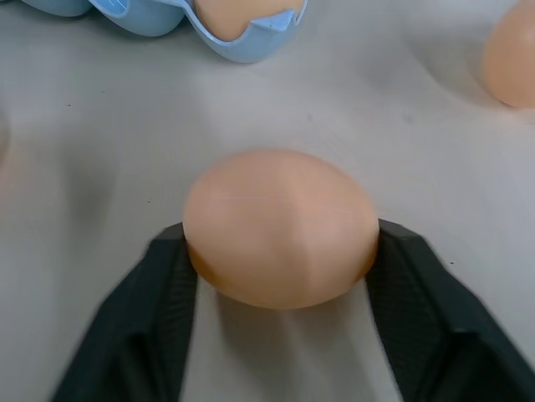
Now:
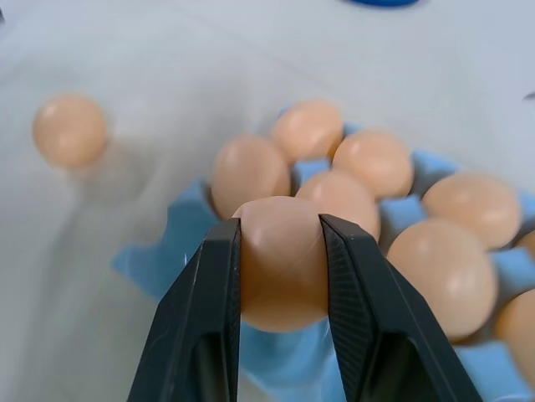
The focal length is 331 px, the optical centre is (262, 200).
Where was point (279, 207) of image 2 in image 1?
moved
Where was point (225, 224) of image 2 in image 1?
on the gripper
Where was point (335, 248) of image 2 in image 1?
on the gripper
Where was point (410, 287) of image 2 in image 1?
on the gripper
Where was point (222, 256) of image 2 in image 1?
on the gripper
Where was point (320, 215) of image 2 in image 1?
on the gripper
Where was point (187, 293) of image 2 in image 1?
on the gripper
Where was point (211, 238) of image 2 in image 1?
on the gripper
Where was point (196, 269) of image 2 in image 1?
on the gripper
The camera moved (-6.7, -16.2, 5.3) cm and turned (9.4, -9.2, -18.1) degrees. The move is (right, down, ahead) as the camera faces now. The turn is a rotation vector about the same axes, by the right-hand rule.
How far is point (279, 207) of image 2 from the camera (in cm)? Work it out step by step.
Same point in image 1: it moved, so can't triangulate
Depth: about 9.8 cm
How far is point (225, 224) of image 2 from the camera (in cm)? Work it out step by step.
Same point in image 1: it moves with the camera, so can't triangulate
Depth: about 9.0 cm
